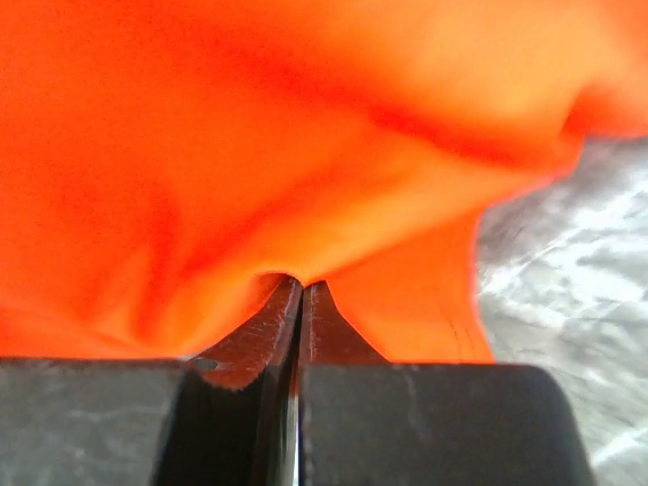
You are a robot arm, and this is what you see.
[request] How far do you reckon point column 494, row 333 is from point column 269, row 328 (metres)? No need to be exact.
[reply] Close to 0.15m.
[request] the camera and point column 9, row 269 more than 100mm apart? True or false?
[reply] True
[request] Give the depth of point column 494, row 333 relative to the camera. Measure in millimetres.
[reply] Around 208mm.
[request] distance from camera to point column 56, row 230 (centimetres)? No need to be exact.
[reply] It's roughly 17cm from the lens.
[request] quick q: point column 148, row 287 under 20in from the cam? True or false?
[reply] True
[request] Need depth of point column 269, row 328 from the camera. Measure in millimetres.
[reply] I'd estimate 96mm.
